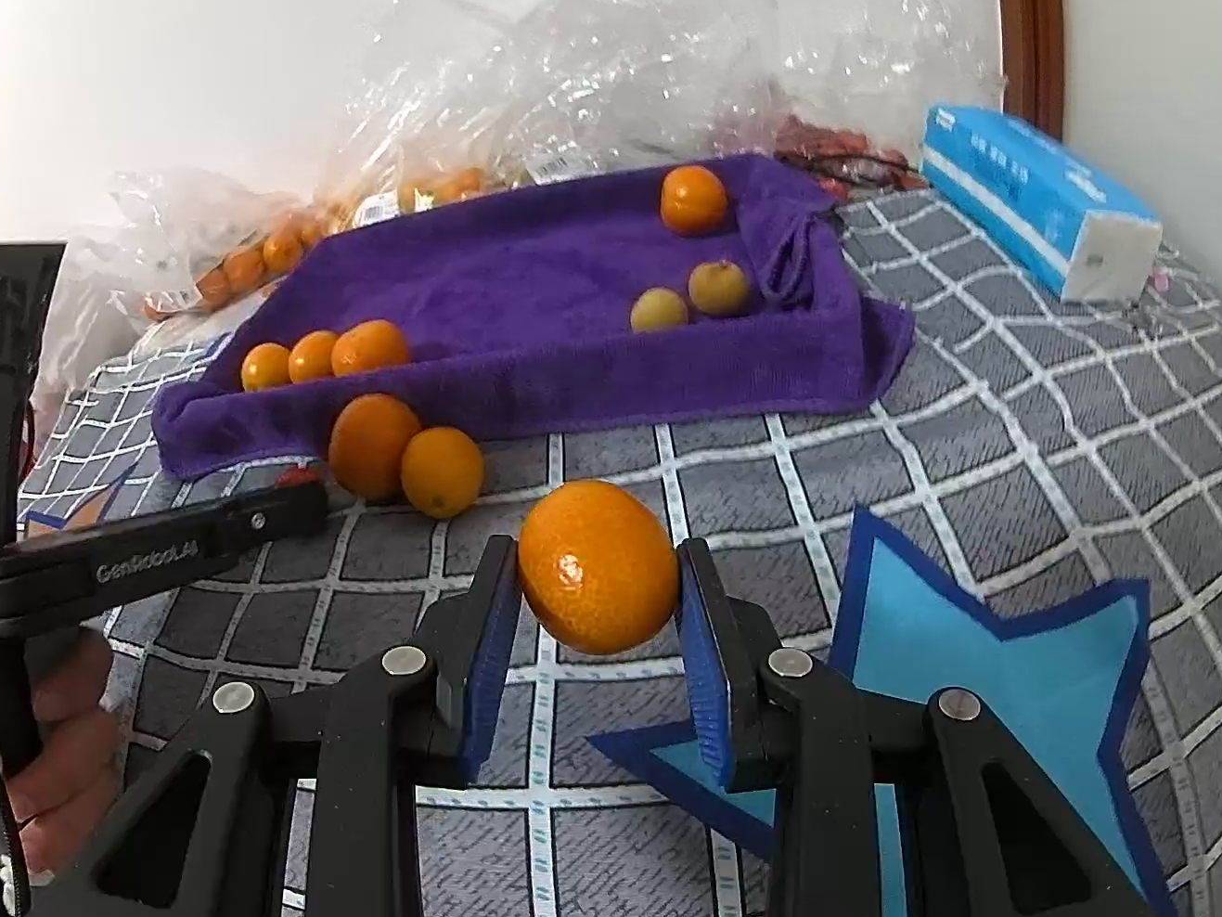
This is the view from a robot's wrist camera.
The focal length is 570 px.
How wide is the orange at pixel column 598, row 570, for grasping purposes in m? No need to be exact. Leave out the unit. 0.03
Tell me how far it is between the orange at pixel column 598, row 570 and the purple towel at pixel column 511, row 293. In m, please. No need to be exact. Leave out the unit. 0.24
